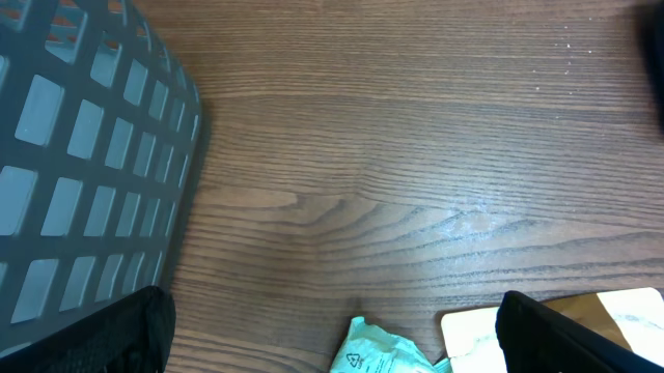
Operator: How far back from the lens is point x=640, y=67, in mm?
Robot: 265 mm
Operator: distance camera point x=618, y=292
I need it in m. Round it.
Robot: 0.24 m
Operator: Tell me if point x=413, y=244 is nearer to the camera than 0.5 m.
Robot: Yes
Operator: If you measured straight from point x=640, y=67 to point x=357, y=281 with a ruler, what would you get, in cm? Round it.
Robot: 28 cm
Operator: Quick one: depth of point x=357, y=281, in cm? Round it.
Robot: 26 cm
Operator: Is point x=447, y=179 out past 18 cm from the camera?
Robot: Yes
